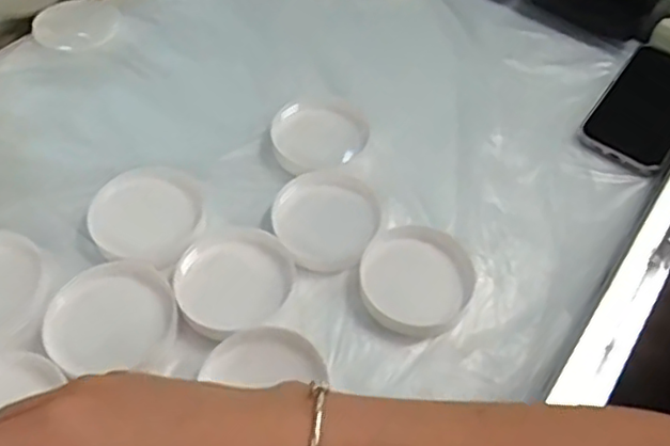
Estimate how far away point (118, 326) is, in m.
0.421
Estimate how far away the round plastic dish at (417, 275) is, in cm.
46.6
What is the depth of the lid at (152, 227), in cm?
47.4
